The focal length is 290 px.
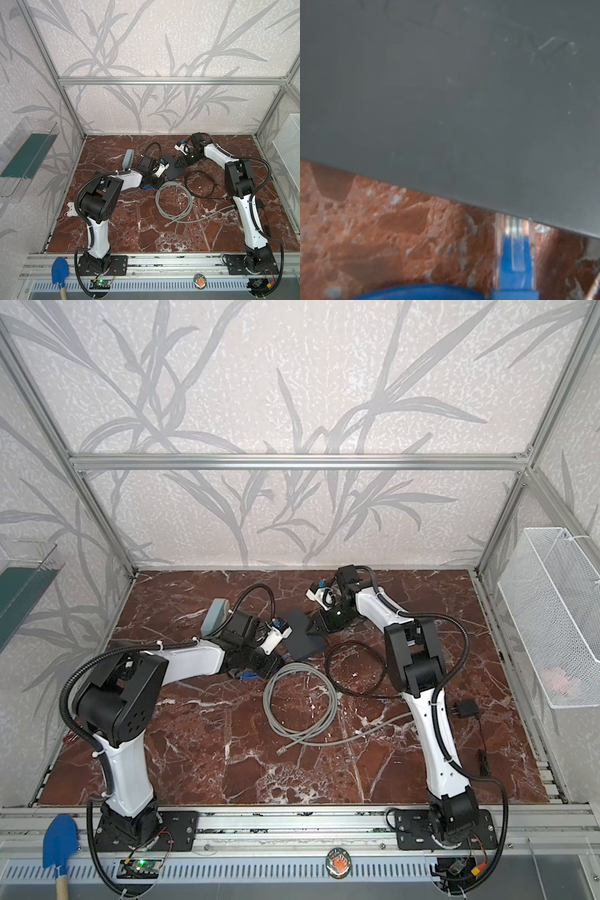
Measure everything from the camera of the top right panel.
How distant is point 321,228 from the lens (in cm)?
11.1

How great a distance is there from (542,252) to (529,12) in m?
0.080

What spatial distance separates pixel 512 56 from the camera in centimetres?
9.5

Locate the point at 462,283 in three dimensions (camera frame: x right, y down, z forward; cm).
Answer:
(0.5, 4.4, 10.4)

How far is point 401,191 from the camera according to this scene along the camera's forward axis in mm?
111

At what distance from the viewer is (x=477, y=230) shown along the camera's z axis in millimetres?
107

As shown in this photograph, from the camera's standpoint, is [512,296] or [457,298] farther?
[457,298]

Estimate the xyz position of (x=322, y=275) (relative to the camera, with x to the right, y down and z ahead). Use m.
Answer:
(-0.040, 0.039, 0.108)

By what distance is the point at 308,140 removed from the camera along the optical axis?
0.312 feet

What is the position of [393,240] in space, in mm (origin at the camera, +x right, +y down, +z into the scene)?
(-18, 29, 108)

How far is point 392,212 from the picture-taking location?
0.110 metres

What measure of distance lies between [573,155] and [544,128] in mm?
12

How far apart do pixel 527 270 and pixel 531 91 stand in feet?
0.171

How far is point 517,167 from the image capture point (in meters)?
0.089

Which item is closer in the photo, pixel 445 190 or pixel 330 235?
pixel 445 190

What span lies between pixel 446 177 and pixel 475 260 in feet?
0.111

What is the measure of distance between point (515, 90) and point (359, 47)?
5.0cm

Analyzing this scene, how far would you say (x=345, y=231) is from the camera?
0.361ft

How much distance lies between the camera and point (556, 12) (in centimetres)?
9.6

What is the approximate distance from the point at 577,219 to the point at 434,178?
0.044m
